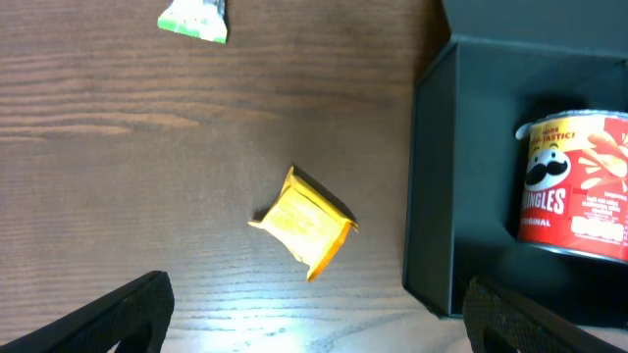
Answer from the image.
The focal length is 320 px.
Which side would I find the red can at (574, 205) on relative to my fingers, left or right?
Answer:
Pretty sure it's right.
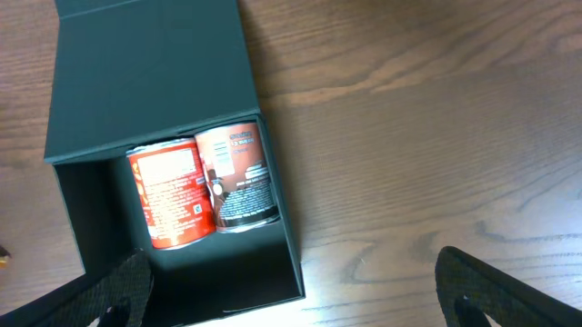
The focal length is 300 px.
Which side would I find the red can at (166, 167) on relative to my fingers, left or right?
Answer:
Pretty sure it's left.
